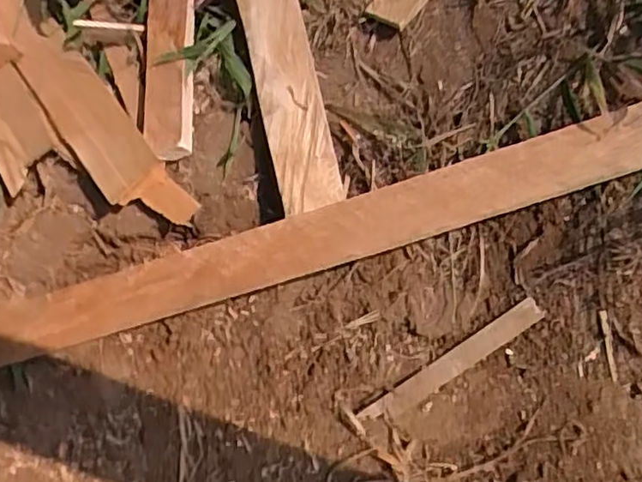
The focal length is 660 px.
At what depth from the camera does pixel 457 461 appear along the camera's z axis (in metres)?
0.566

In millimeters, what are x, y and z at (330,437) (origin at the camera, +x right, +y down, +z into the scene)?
(9, 174, 589)

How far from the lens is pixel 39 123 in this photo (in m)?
0.661

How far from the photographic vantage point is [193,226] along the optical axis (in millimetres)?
608

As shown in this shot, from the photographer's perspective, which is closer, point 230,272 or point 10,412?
point 230,272

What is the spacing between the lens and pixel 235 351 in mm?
604

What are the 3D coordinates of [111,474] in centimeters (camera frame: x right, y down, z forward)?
(-18.7, 21.0, 60.6)

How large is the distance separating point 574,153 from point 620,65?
80 millimetres

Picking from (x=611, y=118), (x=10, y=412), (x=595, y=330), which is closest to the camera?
(x=611, y=118)

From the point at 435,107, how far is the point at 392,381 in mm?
239

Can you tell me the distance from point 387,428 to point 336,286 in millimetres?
131

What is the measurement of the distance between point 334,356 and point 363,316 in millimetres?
46

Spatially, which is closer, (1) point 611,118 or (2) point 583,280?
(1) point 611,118

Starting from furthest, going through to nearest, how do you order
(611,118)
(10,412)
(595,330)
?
(10,412), (595,330), (611,118)

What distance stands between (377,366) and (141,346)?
21.2 centimetres

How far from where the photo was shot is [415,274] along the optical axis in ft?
1.866

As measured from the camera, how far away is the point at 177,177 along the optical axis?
2.012ft

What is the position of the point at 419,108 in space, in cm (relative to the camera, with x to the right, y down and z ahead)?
(8.4, -11.3, 56.4)

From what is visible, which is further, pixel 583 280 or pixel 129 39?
pixel 129 39

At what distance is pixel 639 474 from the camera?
0.508 meters

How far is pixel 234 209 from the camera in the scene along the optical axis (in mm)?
599

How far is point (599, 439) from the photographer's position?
0.520 metres

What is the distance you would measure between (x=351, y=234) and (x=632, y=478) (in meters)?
0.291
